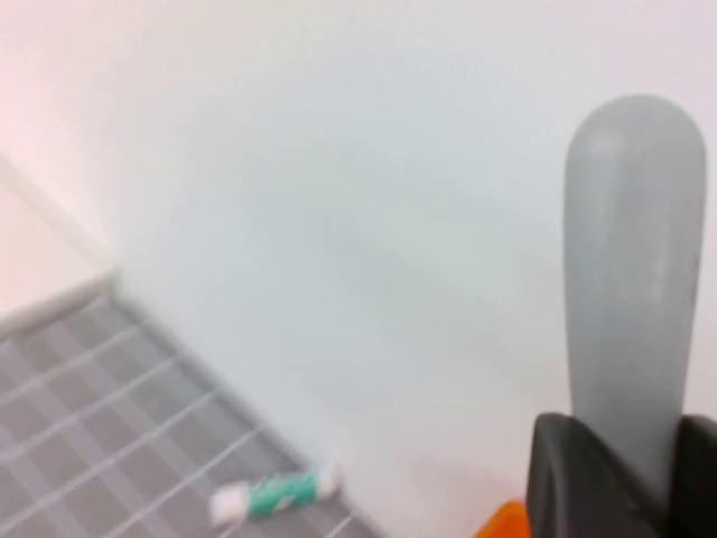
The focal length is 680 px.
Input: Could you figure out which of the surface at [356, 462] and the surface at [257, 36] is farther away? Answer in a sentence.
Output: The surface at [356, 462], it's more distant.
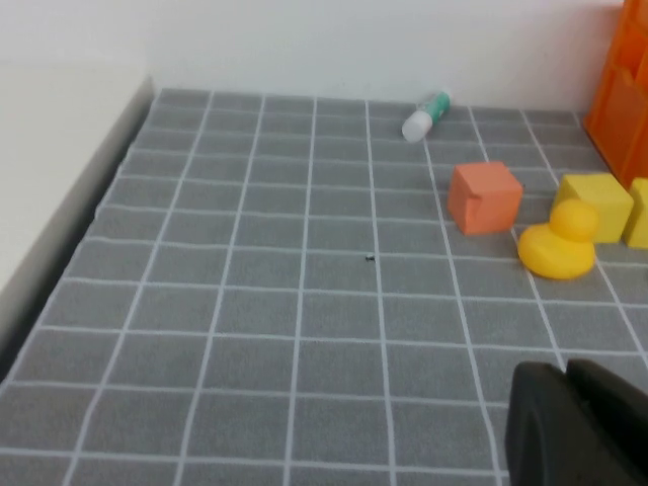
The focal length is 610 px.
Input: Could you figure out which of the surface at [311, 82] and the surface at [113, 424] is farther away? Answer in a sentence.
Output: The surface at [311, 82], it's more distant.
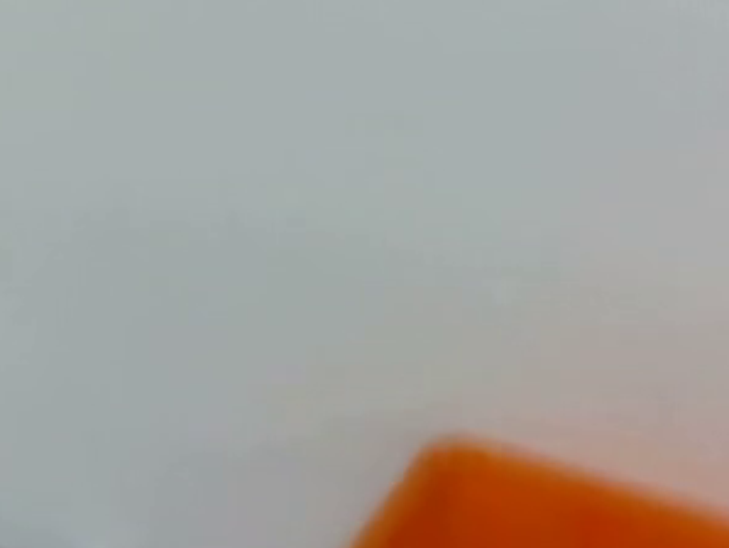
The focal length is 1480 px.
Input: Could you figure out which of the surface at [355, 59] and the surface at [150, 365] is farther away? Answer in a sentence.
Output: The surface at [150, 365], it's more distant.
